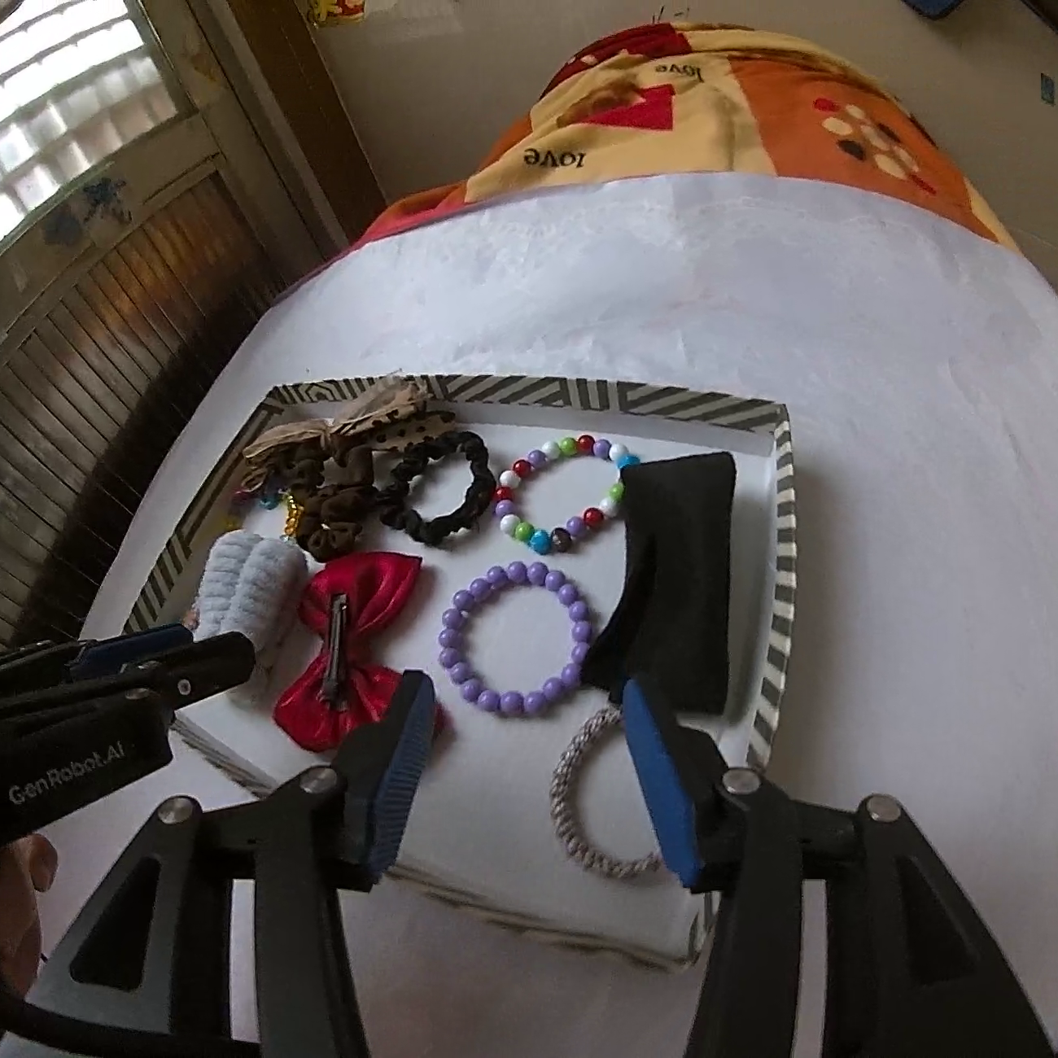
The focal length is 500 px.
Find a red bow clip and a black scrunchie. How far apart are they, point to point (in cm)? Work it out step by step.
Red bow clip: at (358, 592), depth ≈ 22.2 cm
Black scrunchie: at (417, 456), depth ≈ 26.3 cm
Gap in the image plane ≈ 7.3 cm
Depth gap = 26.3 - 22.2 = 4.1 cm
Distance = √(gap in the image plane² + depth gap²) = √(7.3² + 4.1²) = 8.4 cm
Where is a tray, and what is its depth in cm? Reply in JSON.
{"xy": [480, 846], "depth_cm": 16.8}
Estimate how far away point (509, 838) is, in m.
0.168
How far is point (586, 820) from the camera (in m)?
0.164
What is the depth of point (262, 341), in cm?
41.5
